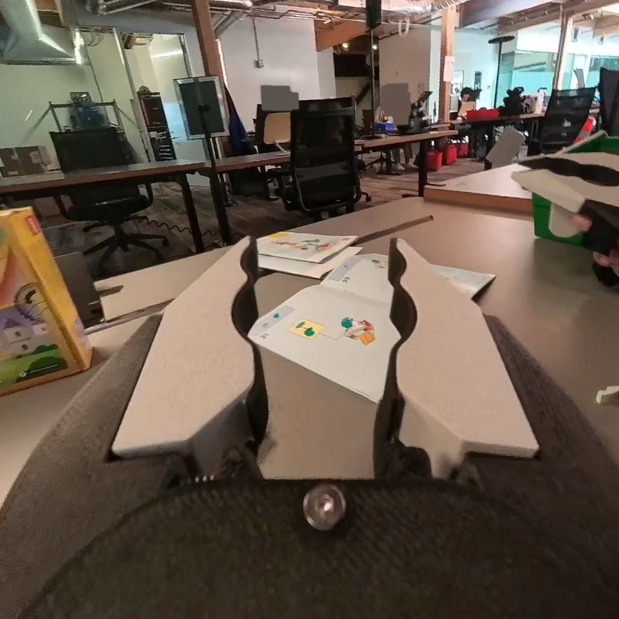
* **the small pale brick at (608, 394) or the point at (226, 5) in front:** the small pale brick at (608, 394)
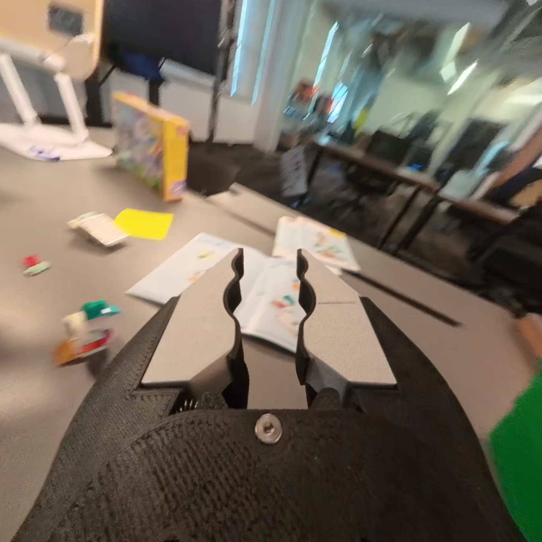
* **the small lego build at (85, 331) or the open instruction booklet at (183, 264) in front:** the small lego build
